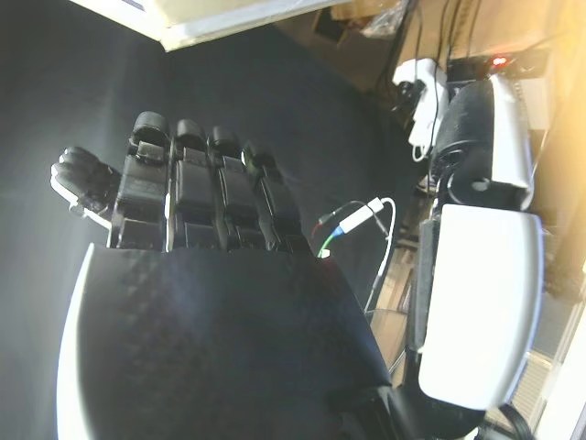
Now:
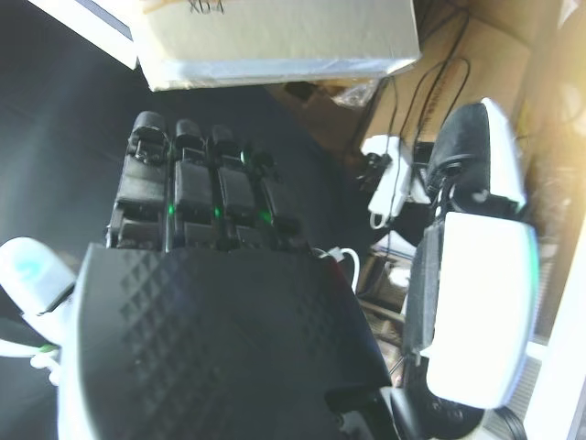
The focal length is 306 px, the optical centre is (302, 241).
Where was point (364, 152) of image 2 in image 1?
[396, 82]
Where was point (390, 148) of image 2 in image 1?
[421, 73]
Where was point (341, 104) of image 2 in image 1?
[371, 36]
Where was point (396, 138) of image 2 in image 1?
[426, 61]
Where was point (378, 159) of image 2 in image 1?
[411, 86]
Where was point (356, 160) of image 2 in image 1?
[390, 91]
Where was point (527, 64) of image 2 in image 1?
out of view
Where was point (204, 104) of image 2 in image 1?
[235, 63]
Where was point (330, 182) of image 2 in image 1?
[367, 120]
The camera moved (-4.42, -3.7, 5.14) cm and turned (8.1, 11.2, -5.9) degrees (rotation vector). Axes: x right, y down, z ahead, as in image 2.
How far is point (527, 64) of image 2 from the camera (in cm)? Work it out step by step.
In image 1: out of view, so can't triangulate
Depth by eye ≈ 53.7 cm
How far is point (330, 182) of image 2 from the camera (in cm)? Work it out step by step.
In image 1: (367, 120)
Lens distortion: small
Corrected for the turn = (367, 120) rotated by (-8.1, -11.2, 5.9) degrees = (314, 174)
Disparity in x = 314 - 330 = -16 px
Pixels from centre = 314 - 302 = 12 px
Depth = (focal length · move right - pixels from centre · move ahead) / disparity = (306 · (-4.42) - 12 · 5.14) / (-16) = (-1352.52 - 61.68) / (-16) = -1414.2 / (-16) = 88.4 cm
